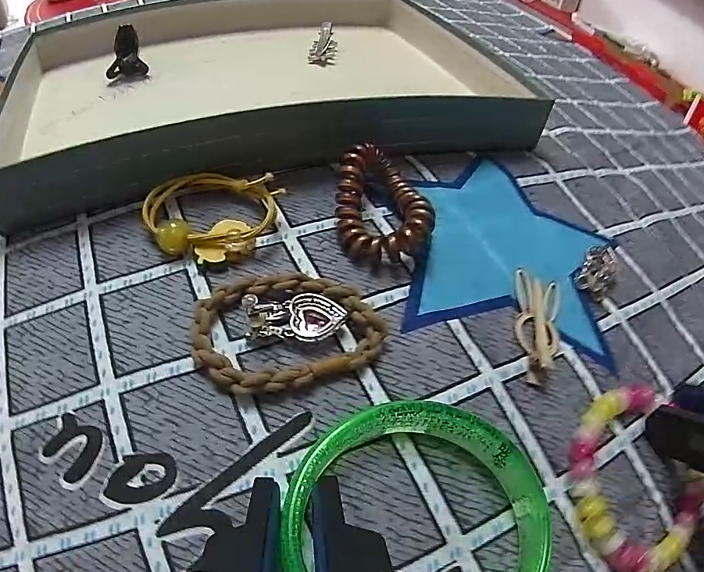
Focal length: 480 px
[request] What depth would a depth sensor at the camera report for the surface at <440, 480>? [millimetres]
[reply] 132
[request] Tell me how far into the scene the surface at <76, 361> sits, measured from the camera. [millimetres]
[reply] 140
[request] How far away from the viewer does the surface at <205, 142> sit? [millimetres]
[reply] 188
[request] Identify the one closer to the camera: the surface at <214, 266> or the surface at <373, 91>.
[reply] surface at <214, 266>
